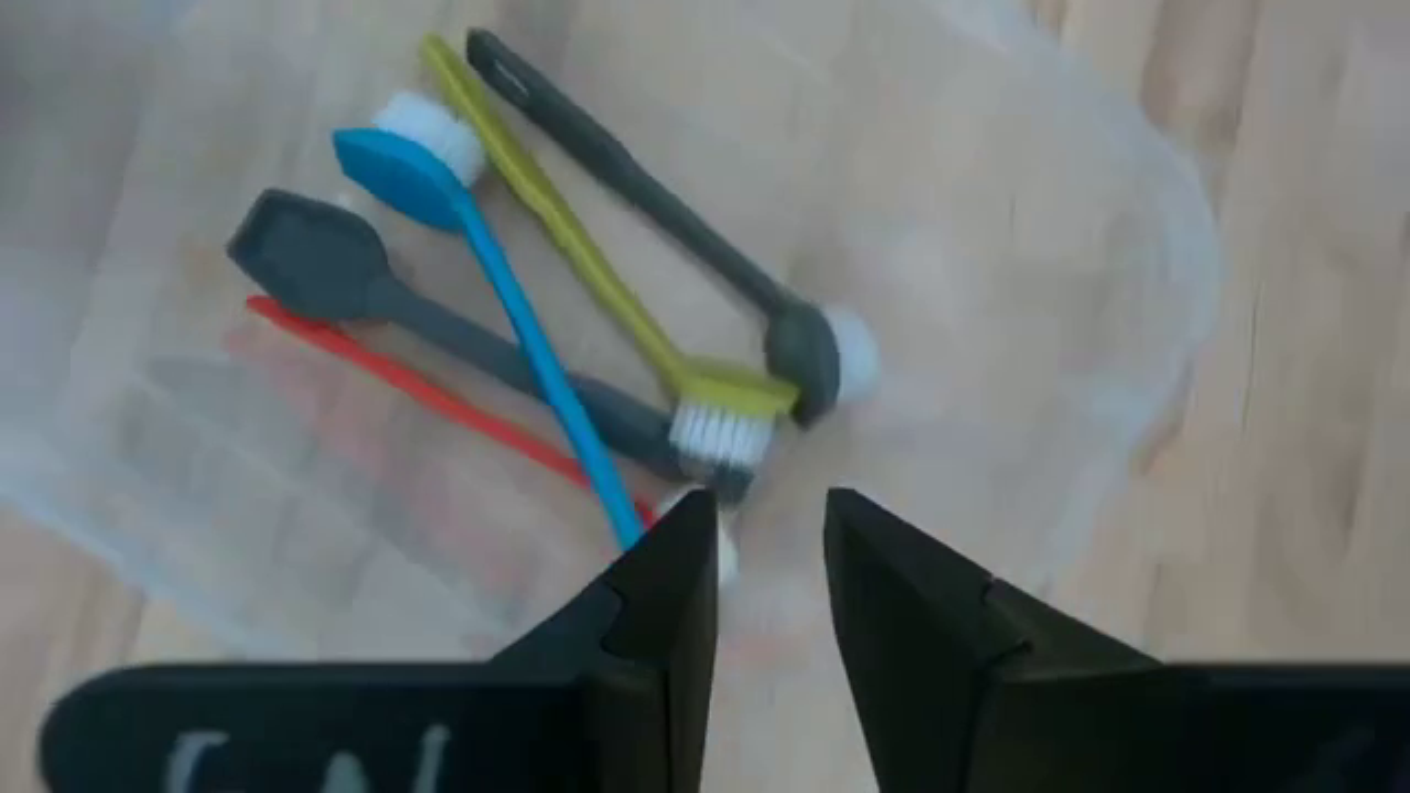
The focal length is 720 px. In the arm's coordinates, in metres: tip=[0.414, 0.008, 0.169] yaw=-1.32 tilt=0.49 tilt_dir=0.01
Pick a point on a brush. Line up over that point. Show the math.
Brush: at (820, 344)
Going straight down, the gripper lands at: (683, 506)
Offset right in the image ≈ 0.047 m
Offset up in the image ≈ 0.059 m
Image right, in the arm's axes = (cos(yaw), sin(yaw)) = (cos(-1.32), sin(-1.32)) = (0.248, -0.969)
Image up, in the arm's axes = (-sin(yaw), cos(yaw)) = (0.969, 0.248)
Move = offset right * image right + offset up * image up = 0.047 * (0.248, -0.969) + 0.059 * (0.969, 0.248) = (0.069, -0.031) m
Goal = tip + move = (0.414, 0.008) + (0.069, -0.031) = (0.483, -0.023) m
Distance to move = sqrt(0.069^2 + (-0.031)^2) = 0.076 m
Lined up before moving (within 0.02 m)? 0.076 >= 0.02, so no
